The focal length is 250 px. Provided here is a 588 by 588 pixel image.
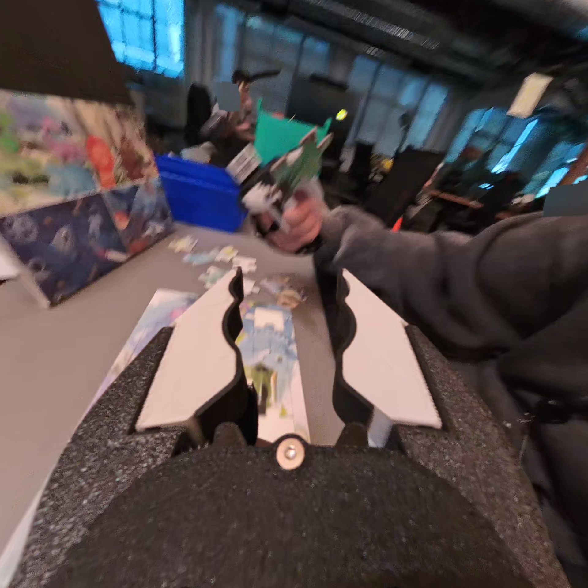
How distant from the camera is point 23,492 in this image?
180 mm

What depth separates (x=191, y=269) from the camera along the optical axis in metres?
0.455

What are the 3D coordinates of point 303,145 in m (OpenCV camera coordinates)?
(0.008, -0.117, 0.195)

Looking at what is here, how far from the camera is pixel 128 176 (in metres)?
0.427

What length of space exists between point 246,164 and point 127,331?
271 millimetres

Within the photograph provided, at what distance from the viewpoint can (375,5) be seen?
3984 millimetres

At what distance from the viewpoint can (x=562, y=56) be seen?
3816mm

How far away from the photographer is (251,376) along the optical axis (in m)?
0.304

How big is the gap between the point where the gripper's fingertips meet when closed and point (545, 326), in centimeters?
38.8

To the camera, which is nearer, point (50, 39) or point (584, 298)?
point (584, 298)

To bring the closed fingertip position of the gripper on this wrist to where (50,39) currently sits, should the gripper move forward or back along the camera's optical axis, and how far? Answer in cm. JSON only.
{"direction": "forward", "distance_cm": 18.6}

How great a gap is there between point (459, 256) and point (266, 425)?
397 millimetres

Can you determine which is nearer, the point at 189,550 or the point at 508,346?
the point at 189,550

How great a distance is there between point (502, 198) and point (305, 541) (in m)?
4.416

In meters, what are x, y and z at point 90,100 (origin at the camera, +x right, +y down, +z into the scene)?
(-0.306, -0.291, 0.371)

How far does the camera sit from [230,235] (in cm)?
60.9

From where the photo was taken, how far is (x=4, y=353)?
25.4 cm

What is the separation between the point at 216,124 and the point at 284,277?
28.4cm

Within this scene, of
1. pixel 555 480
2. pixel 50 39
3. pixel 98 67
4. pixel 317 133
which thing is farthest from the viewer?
pixel 317 133

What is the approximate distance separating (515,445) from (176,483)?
0.420 m

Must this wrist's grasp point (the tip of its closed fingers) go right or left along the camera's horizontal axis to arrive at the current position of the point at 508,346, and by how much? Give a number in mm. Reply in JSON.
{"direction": "right", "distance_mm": 325}

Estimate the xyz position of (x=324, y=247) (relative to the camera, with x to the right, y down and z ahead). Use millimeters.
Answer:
(54, -81, 432)

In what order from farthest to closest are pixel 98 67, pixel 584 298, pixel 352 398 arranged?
pixel 98 67 > pixel 584 298 > pixel 352 398

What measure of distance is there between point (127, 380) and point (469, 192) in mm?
4404

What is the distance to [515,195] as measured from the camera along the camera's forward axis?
339.0cm

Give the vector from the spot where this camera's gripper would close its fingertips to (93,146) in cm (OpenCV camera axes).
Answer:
(-29.6, -20.4, 21.2)
